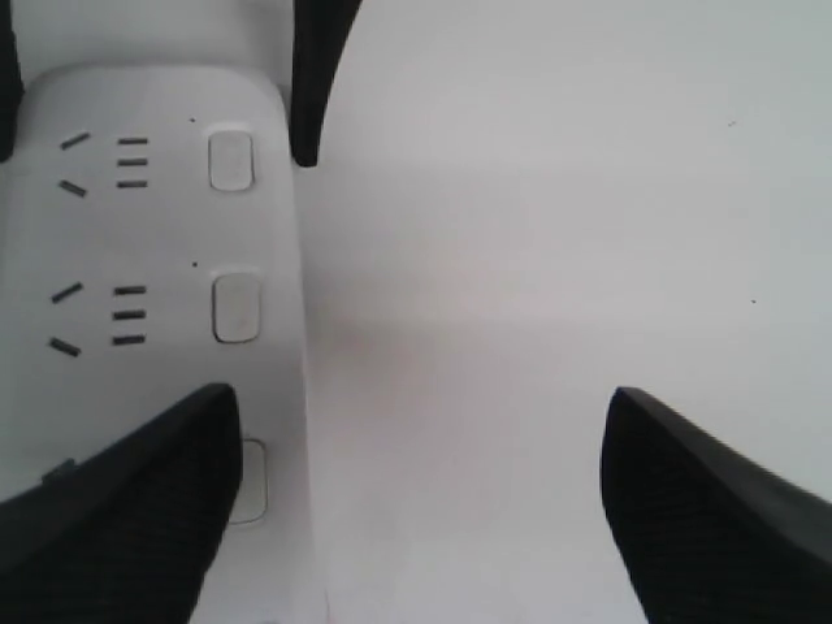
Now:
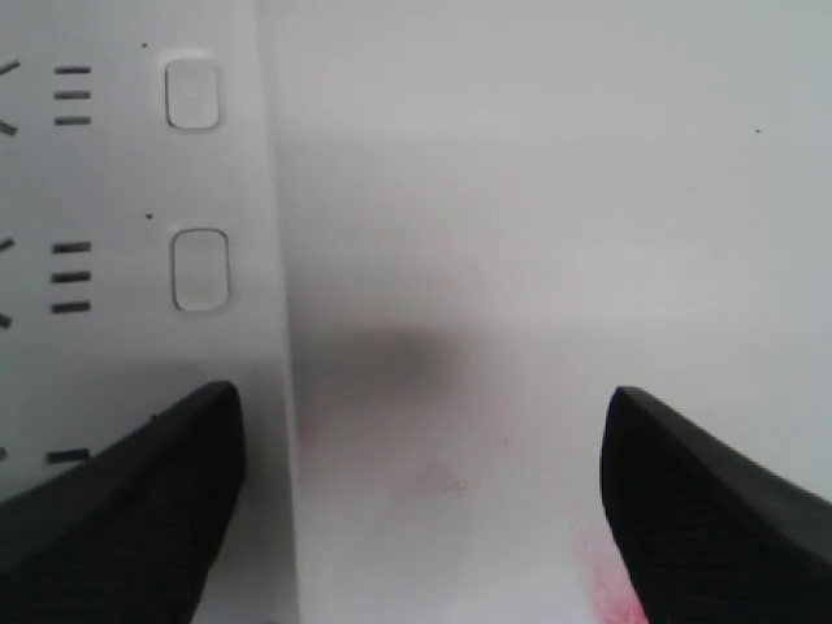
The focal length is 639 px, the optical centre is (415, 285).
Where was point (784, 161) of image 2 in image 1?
[768, 331]
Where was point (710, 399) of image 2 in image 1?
hidden
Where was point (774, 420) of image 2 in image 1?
hidden
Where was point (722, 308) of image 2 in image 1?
hidden
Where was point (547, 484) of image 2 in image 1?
out of view
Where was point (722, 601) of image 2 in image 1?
on the gripper
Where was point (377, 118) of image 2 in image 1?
[394, 300]
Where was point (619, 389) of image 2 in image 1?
on the gripper
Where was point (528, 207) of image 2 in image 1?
[532, 381]
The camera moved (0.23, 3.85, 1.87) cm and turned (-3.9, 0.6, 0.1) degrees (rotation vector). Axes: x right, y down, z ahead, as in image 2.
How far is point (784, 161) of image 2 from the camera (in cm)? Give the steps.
Match in image 1: (768, 331)
Lens distortion: small
With the camera's turn undone = (768, 331) rotated by (3.9, -0.6, -0.1) degrees = (758, 287)
Parallax in y = 287 − 161 = 126 px
Pixels from centre = 287 − 285 = 2 px
Depth = (focal length × move down − pixels from centre × move ahead) ÷ parallax = (639 × 3.85 − 2 × 1.87) ÷ 126 = (2460.15 − 3.74) ÷ 126 = 2456.41 ÷ 126 = 19.5 cm
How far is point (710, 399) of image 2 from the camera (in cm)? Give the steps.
Match in image 1: hidden, so can't triangulate
Estimated depth ≈ 17.8 cm
